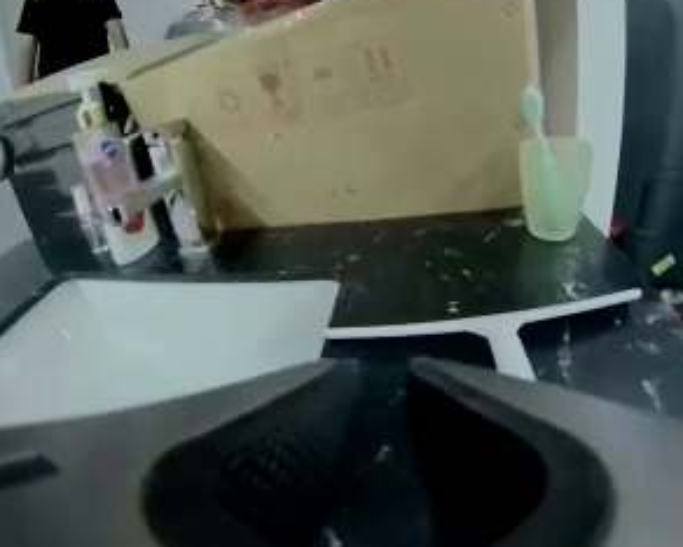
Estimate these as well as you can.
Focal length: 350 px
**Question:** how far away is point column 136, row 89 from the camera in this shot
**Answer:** 39.3cm

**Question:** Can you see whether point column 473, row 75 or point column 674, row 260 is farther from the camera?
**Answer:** point column 674, row 260

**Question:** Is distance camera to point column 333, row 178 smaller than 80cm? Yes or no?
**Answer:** yes

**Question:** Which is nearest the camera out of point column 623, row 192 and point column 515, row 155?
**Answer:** point column 515, row 155

